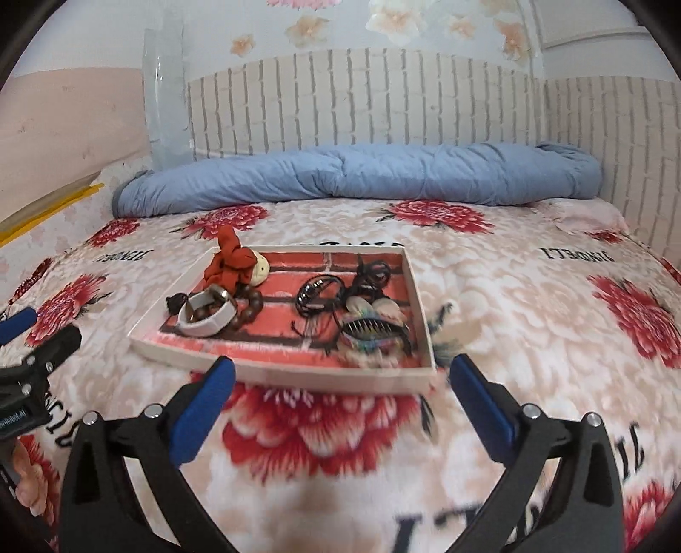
Is point (487,464) further away from the camera than point (186,150)? Write 1 for yes and 0 for no.
Answer: 0
Is point (362,471) less than 7 cm from the camera? Write 1 for yes and 0 for no.
Answer: 0
Work out which of point (199,194) and point (148,303) is closer to the camera.
Answer: Point (148,303), it seems.
Which is at a greater distance from the camera, point (405,284) or point (157,369)?
Answer: Point (405,284), I'd say.
What's the 3D distance point (186,150) to point (405,284)? I need it in centimetres.
Answer: Approximately 132.4 cm.
